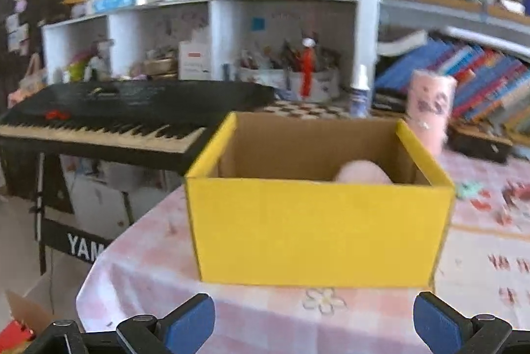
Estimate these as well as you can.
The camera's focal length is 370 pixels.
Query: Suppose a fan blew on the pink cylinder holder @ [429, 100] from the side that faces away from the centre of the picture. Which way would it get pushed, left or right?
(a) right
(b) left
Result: (b)
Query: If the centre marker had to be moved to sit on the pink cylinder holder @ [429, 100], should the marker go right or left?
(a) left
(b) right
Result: (b)
